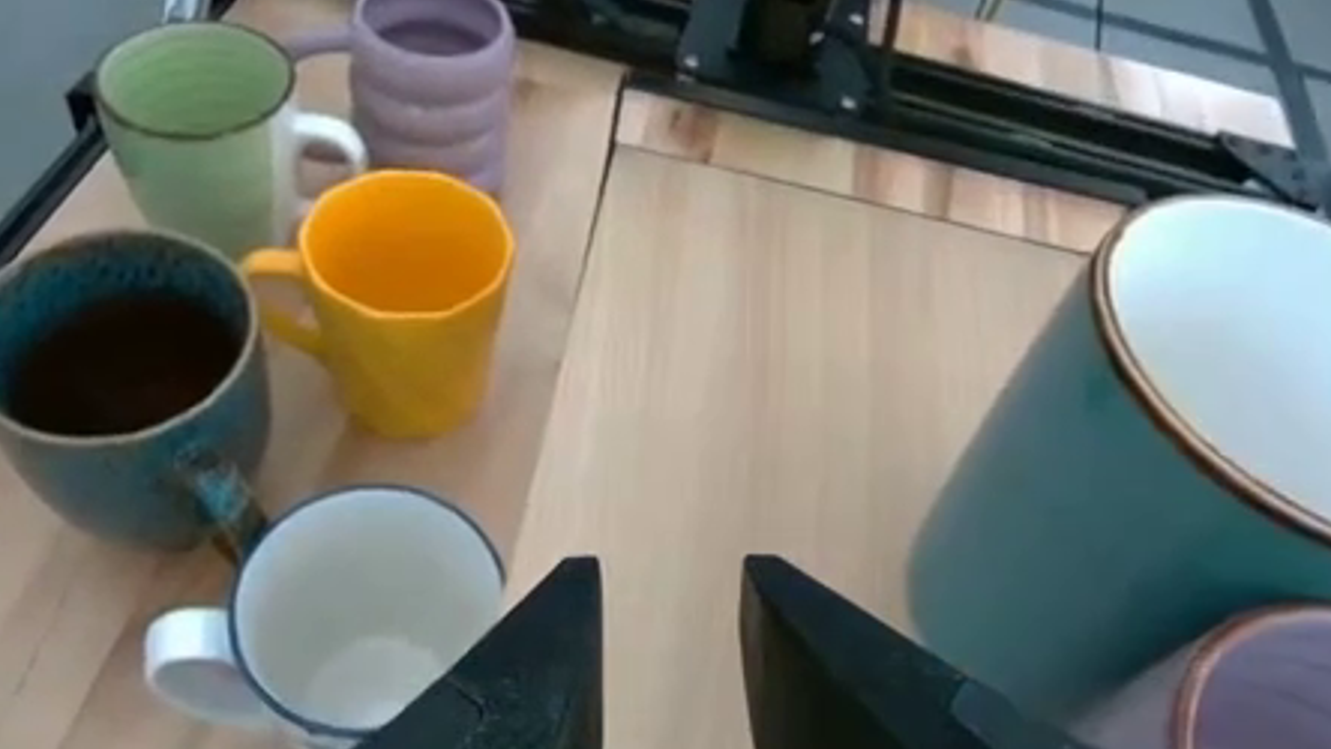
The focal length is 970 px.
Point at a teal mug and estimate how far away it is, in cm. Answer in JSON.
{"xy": [112, 378], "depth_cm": 39.6}
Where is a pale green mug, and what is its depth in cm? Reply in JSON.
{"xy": [208, 76], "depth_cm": 46.2}
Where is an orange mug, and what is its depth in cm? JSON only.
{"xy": [406, 244], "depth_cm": 44.1}
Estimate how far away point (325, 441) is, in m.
0.457
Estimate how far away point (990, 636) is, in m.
0.251
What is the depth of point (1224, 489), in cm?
17.9
